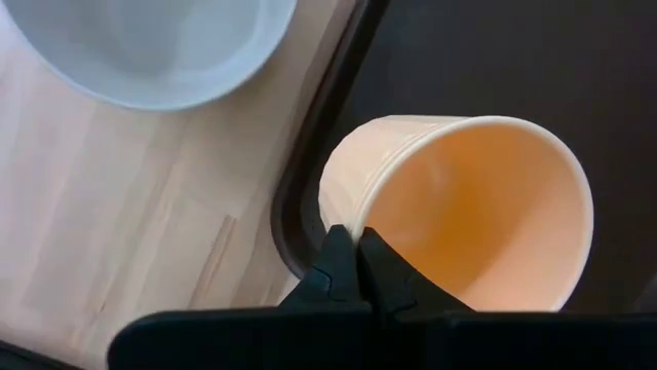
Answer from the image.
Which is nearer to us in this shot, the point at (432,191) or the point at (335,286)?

the point at (335,286)

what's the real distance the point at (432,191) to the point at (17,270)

approx. 32.8 cm

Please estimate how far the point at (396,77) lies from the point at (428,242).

approx. 13.9 cm

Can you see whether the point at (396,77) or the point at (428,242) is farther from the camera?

the point at (396,77)

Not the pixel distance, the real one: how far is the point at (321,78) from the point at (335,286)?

approx. 22.0 cm

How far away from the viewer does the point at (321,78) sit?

approx. 26.0 cm

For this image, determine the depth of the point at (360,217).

approx. 9.9 cm

